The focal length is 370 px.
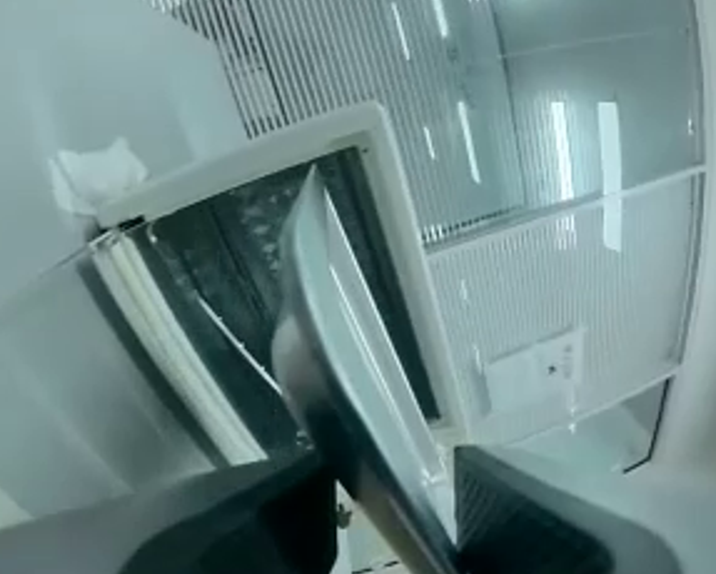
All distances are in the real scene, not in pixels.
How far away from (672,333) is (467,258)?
1232 mm

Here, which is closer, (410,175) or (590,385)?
(410,175)

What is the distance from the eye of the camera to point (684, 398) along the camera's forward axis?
67.29 inches

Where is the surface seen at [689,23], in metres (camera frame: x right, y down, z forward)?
(1.216, -0.958, 0.886)

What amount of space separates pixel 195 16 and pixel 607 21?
4.187 feet

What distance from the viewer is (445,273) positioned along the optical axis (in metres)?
1.23

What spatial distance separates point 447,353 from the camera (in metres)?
0.37

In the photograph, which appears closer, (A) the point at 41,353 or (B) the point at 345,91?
(A) the point at 41,353

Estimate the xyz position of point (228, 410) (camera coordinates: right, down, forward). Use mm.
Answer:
(-139, 133, 388)

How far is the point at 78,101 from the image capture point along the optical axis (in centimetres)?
30.1

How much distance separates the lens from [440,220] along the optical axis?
115.5 cm

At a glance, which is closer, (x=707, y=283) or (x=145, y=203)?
(x=145, y=203)

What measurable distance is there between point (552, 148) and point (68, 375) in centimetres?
129.4

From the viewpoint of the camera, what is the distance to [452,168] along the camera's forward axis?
42.78 inches

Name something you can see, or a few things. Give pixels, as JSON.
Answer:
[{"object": "wire rack", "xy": [220, 243]}]

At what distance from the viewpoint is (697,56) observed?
0.93 metres

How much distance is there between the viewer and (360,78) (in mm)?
964

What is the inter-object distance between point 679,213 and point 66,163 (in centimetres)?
183.8
